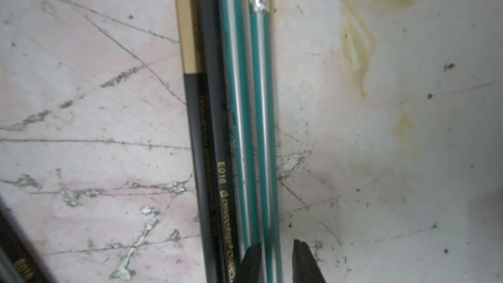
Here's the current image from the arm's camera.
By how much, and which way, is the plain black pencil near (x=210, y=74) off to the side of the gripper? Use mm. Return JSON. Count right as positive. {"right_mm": -25}
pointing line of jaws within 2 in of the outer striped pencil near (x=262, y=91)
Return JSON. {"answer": false}
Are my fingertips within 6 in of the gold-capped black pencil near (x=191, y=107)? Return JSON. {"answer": true}
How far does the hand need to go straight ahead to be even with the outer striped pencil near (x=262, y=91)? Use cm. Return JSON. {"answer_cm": 2.0}
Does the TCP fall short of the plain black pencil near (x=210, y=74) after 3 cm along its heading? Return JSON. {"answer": false}
